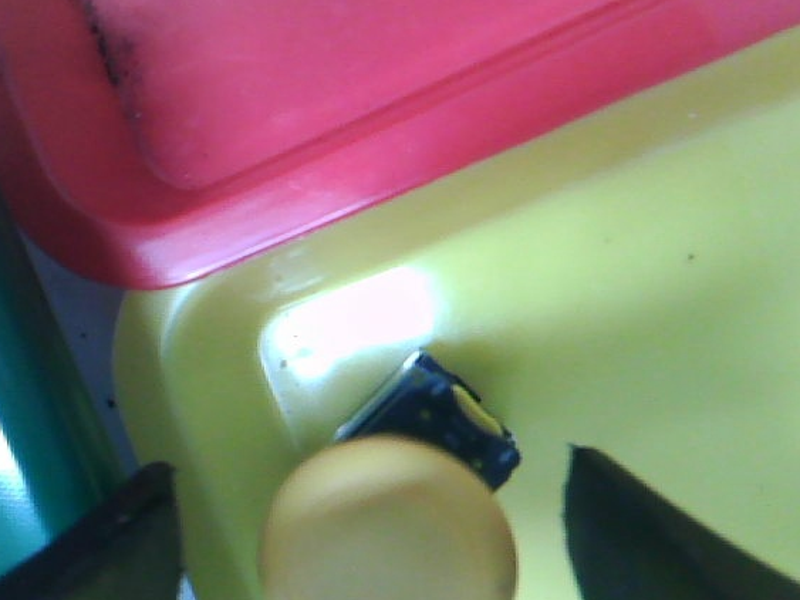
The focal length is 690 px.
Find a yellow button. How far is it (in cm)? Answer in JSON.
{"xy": [392, 549], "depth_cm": 10.0}
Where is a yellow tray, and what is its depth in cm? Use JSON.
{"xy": [652, 279], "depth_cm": 16.4}
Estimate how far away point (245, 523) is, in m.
0.16
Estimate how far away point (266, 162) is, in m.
0.16
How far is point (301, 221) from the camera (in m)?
0.14
